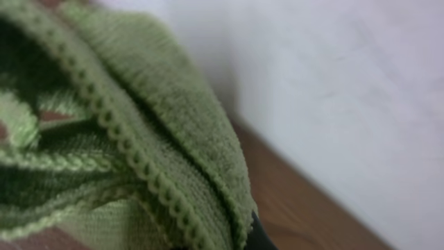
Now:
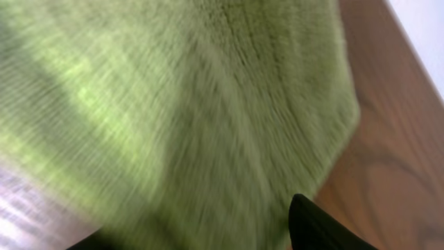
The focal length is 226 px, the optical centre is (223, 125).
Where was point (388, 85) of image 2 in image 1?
[255, 176]
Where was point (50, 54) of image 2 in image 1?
out of view
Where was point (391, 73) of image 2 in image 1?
[255, 168]
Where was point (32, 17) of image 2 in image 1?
out of view
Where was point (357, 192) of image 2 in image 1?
out of view
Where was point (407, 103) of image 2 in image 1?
[274, 184]
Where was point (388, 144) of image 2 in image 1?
[268, 217]
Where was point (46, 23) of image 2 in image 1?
out of view
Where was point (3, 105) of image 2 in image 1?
out of view
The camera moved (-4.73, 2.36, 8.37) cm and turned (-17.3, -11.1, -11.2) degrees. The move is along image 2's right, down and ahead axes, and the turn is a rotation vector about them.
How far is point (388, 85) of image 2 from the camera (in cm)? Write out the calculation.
Match in image 1: (255, 176)
Lens distortion: small
Without the rotation = (255, 176) rotated by (17.3, 11.1, 11.2) degrees = (296, 117)
Parallax in x = 296 − 388 = -92 px
Pixels from centre = 296 − 223 = 73 px
Depth = (focal length × move right − pixels from centre × move ahead) ÷ parallax = (226 × (-4.73) − 73 × 8.37) ÷ (-92) = (-1068.98 − 611.01) ÷ (-92) = -1679.99 ÷ (-92) = 18.3 cm
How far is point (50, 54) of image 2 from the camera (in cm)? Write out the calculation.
Match in image 1: out of view, so can't triangulate
Estimated depth ≈ 9.9 cm
